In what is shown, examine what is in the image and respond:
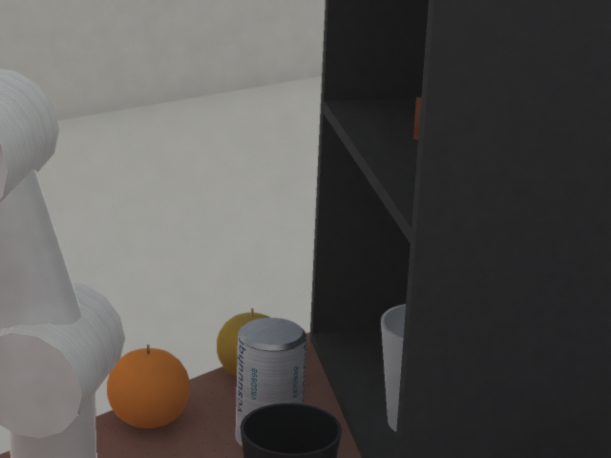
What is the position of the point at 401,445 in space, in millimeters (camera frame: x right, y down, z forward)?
(83, 188, 1202)

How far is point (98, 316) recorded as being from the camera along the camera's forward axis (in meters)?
1.116

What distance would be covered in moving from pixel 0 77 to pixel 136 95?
409.0 centimetres

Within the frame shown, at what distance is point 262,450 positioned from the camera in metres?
1.156

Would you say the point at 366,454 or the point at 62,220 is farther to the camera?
the point at 62,220

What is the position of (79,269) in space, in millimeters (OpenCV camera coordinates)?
(-617, 111, 3779)

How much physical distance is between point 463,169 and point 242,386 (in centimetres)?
34.8

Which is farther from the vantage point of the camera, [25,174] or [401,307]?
[401,307]

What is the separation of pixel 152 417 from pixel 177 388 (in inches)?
1.44

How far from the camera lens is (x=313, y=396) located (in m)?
1.458

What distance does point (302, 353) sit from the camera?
1.317 metres

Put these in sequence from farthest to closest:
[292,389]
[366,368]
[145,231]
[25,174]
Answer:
[145,231], [366,368], [292,389], [25,174]

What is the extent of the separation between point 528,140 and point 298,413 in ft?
1.055

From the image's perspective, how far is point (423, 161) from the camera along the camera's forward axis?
110.2cm

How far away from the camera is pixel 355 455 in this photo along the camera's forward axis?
135.3 centimetres

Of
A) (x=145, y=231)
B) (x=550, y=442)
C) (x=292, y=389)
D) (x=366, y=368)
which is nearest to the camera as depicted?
(x=550, y=442)

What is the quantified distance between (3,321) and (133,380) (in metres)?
0.293

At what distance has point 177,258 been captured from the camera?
12.715 ft

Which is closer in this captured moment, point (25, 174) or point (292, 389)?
point (25, 174)

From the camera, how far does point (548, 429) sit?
4.023ft

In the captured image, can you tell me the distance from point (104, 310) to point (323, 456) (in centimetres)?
22.1

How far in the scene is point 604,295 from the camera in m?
1.183

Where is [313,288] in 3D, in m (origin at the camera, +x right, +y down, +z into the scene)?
(0.009, 0.067, 1.547)
